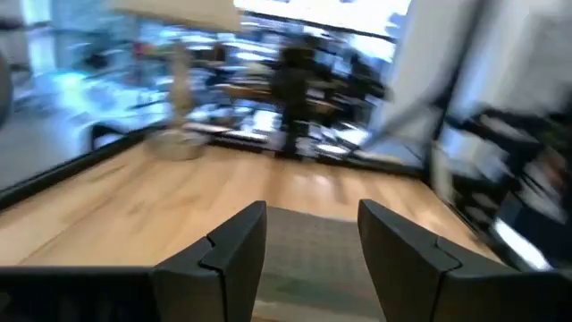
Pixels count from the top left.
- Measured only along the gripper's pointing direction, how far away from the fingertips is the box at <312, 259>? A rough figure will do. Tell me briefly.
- It's 14 cm.
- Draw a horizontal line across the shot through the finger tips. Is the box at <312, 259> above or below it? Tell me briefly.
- The box at <312, 259> appears below the finger tips in the shot.
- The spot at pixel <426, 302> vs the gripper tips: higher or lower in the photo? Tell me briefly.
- In the photo, the spot at pixel <426, 302> appears lower than the gripper tips.
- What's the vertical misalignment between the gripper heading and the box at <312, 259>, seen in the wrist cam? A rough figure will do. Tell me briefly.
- Jog 13 cm down.
